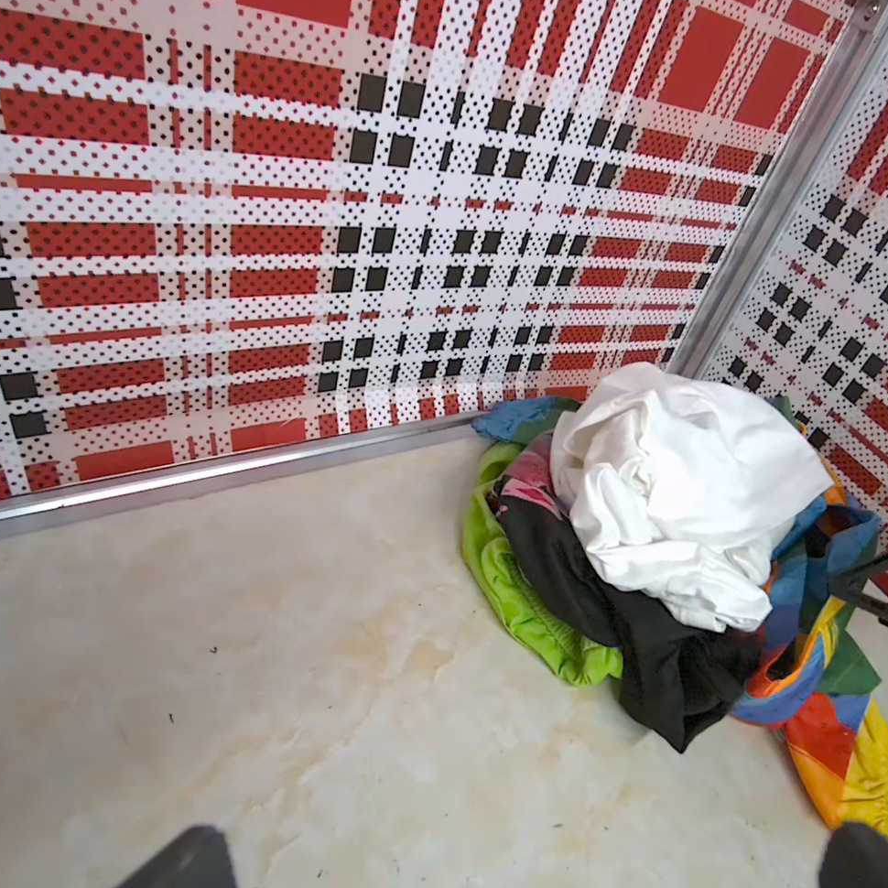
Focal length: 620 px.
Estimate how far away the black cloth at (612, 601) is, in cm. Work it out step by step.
Real span: about 22.6 cm
Edge pixels: (493, 490), (728, 709)
Span in the image = sqrt((728 - 493)^2 + (709 - 490)^2) = 321 px
Depth = focal length * real span / span in the image = 620 * 22.6 / 321 = 43.7 cm
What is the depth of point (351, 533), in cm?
50.8
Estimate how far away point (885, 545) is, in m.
0.722
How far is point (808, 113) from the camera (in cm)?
66.8
